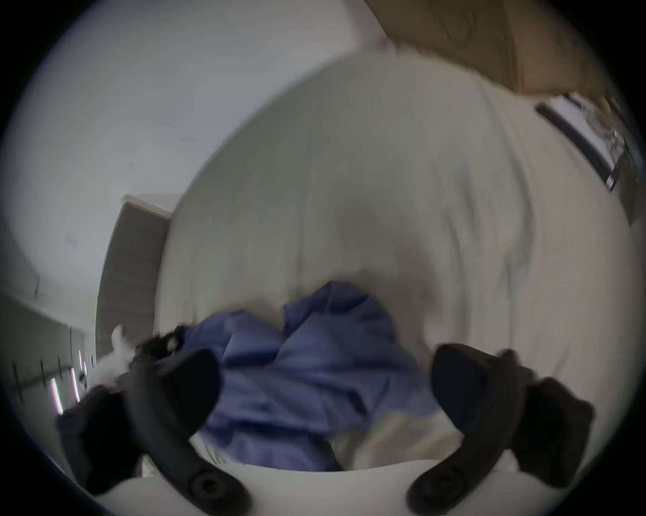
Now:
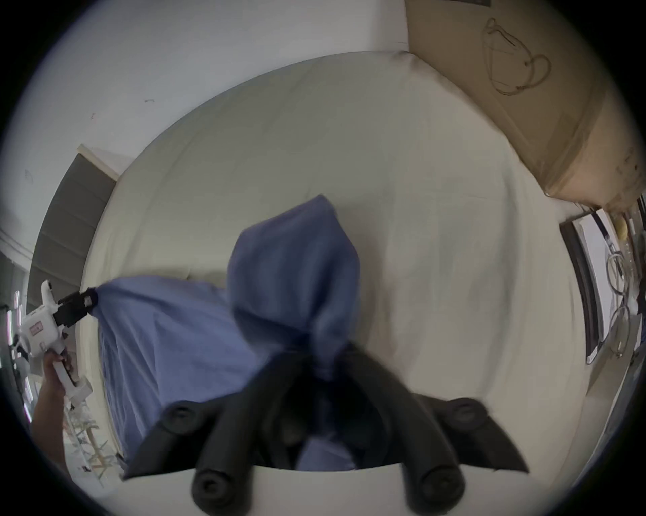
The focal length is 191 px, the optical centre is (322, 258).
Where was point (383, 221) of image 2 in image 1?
[422, 123]
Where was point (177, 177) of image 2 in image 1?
[257, 163]
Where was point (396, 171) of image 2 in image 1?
[417, 102]
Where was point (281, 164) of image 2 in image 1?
[347, 121]
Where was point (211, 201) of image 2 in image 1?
[304, 156]
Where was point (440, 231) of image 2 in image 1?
[454, 118]
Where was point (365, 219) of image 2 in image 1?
[412, 126]
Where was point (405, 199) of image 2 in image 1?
[428, 112]
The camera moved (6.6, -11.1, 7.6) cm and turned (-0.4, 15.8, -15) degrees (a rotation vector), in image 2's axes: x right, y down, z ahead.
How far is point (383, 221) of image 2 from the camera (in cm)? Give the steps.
In image 1: (422, 123)
Lens distortion: too large to triangulate
Depth: about 13.4 cm
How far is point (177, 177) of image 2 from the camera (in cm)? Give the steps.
In image 1: (257, 163)
Lens distortion: too large to triangulate
Depth: about 24.0 cm
